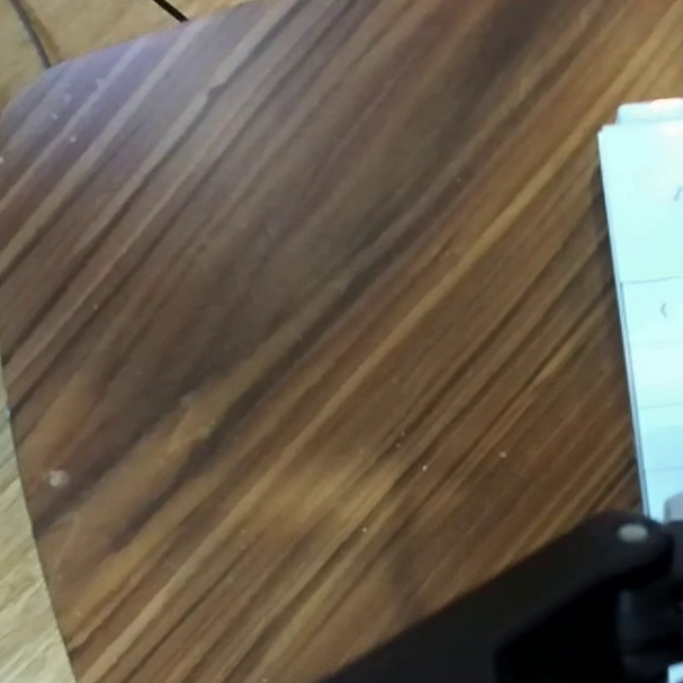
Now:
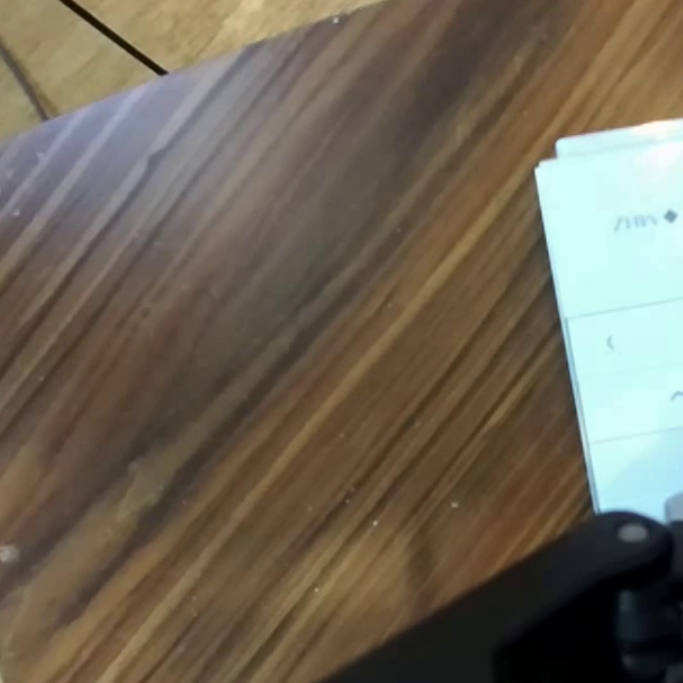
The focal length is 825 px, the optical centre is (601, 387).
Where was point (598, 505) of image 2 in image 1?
[642, 466]
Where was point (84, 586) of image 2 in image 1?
[135, 514]
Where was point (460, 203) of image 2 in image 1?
[520, 156]
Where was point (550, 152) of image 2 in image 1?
[613, 116]
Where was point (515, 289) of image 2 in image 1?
[571, 246]
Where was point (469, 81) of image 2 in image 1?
[534, 34]
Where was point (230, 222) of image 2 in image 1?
[289, 161]
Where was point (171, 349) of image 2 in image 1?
[227, 285]
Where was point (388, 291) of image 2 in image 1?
[445, 240]
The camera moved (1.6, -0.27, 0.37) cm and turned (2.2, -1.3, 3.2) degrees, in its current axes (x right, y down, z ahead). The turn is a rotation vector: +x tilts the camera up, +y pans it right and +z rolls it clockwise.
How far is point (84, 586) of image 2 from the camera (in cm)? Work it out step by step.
Match in image 1: (135, 514)
Lens distortion: small
Corrected for the turn = (135, 514) rotated by (-2.2, 1.3, -3.2) degrees = (165, 570)
Parallax in x = 165 - 84 = 81 px
Pixels from centre = 165 - 601 = -436 px
Depth = (focal length · move right - pixels from centre · move ahead) / parallax = (825 · 1.6 - (-436) · 0.37) / 81 = (1320 - (-161.32)) / 81 = 1481.32 / 81 = 18.3 cm
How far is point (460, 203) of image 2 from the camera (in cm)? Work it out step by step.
Match in image 1: (520, 156)
Lens distortion: small
Corrected for the turn = (520, 156) rotated by (-2.2, 1.3, -3.2) degrees = (528, 195)
Parallax in x = 528 - 460 = 68 px
Pixels from centre = 528 - 601 = -73 px
Depth = (focal length · move right - pixels from centre · move ahead) / parallax = (825 · 1.6 - (-73) · 0.37) / 68 = (1320 - (-27.01)) / 68 = 1347.01 / 68 = 19.8 cm
